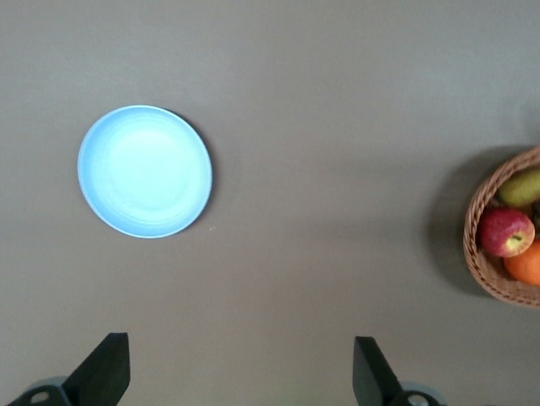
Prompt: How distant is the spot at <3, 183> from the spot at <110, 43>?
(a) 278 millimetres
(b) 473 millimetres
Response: a

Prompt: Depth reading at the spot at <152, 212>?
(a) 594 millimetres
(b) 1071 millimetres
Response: a

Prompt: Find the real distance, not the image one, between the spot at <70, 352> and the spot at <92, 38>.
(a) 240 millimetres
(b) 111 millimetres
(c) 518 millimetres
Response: c

